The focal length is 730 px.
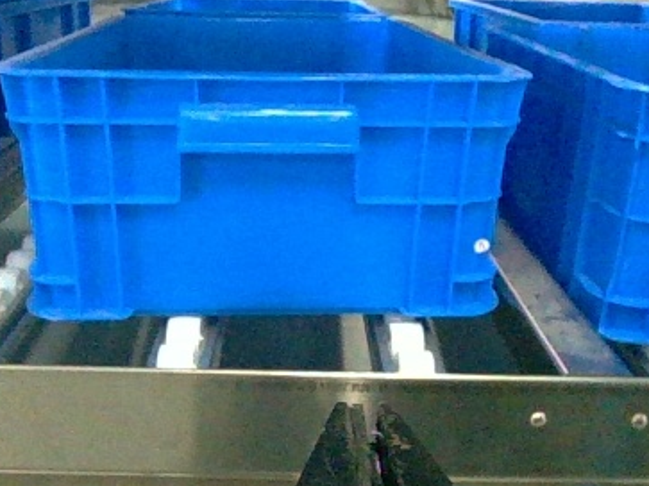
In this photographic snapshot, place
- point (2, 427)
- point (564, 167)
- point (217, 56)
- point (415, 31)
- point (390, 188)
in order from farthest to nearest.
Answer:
1. point (217, 56)
2. point (415, 31)
3. point (564, 167)
4. point (390, 188)
5. point (2, 427)

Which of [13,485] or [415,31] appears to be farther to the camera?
[415,31]

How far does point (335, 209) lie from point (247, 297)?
3.28 inches

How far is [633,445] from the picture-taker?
40.8 cm

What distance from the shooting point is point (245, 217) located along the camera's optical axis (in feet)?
1.46

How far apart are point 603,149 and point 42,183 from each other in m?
0.34

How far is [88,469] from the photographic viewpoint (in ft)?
1.31

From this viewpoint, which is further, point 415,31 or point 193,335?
point 415,31

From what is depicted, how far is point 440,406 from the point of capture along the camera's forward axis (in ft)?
1.29

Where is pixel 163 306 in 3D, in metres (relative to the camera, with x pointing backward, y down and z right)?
(-0.468, 0.042, -0.105)

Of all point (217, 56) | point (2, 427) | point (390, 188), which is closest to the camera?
point (2, 427)

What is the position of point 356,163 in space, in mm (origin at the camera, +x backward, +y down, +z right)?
(-433, -47, 19)

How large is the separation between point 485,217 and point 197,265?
187 millimetres

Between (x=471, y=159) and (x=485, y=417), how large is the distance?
0.506 feet

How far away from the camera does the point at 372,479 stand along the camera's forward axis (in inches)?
3.48

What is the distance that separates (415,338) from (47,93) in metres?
0.27

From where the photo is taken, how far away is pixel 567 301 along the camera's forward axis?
0.48 metres

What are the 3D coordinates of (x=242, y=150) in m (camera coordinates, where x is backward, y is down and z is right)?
(-0.409, -0.052, -0.047)

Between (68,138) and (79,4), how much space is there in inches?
32.15

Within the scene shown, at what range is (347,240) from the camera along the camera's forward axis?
1.506 feet

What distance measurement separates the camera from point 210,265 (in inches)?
18.06

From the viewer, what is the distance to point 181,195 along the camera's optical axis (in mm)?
436
